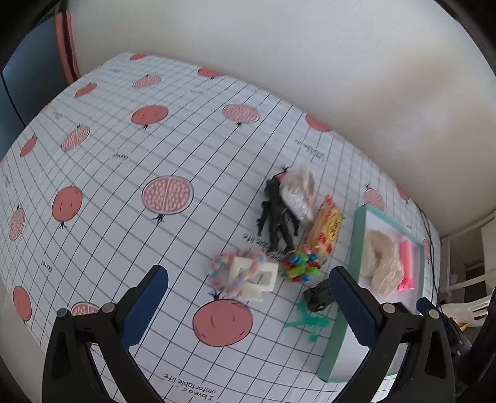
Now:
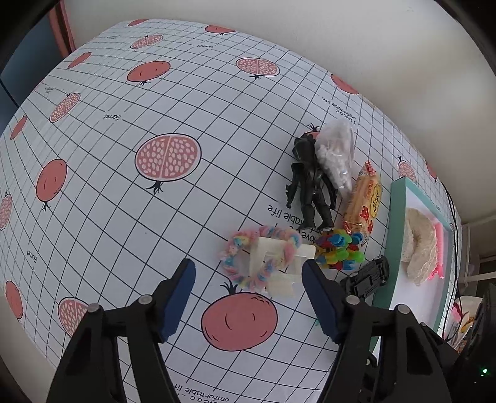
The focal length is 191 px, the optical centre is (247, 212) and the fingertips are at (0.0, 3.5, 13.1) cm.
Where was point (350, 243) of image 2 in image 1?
[306, 261]
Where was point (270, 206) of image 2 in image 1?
[245, 234]
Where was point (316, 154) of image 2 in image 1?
[279, 194]
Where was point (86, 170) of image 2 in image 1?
[100, 199]
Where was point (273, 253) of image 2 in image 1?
[244, 268]
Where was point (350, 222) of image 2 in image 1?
[310, 245]
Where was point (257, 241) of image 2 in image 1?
[233, 260]
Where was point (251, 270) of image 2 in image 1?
[230, 281]
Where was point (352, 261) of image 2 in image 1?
[307, 275]
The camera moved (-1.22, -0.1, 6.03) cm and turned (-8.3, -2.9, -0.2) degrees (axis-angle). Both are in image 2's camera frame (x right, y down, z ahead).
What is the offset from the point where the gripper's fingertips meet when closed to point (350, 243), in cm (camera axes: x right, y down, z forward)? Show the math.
Match in image 1: (306, 261)
Lens distortion: too large to triangulate
Estimated depth ≈ 15.4 cm
Right of the camera ≈ 9.4 cm
Down from the camera ≈ 2.8 cm
Offset = (right, down, depth) - fingertips = (9.4, 2.8, 15.4) - (0.0, 3.5, 13.1) = (9.4, -0.7, 2.3) cm
Would closing now pinch that exact spot? no
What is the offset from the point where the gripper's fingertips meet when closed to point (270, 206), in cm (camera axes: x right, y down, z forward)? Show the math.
Match in image 1: (245, 234)
Lens distortion: small
Without the rotation = (245, 234) rotated by (8.3, 2.9, 0.2) degrees = (255, 206)
Disparity in x = 255 - 270 = -15 px
Pixels from centre = 255 - 247 = 8 px
Depth = (focal length · move right - pixels from centre · move ahead) / disparity = (191 · (-1.22) - 8 · 6.03) / (-15) = (-233.02 - 48.24) / (-15) = -281.26 / (-15) = 18.8 cm
Right of the camera = (x - centre x) · depth / focal length = (270 - 247) · 18.8 / 191 = 2.3 cm
Down from the camera = (y - centre y) · depth / focal length = (206 - 212) · 18.8 / 191 = -0.6 cm
Offset = (right, down, depth) - fingertips = (2.3, -0.6, 18.8) - (0.0, 3.5, 13.1) = (2.3, -4.1, 5.7) cm
Would closing now pinch that exact spot? no
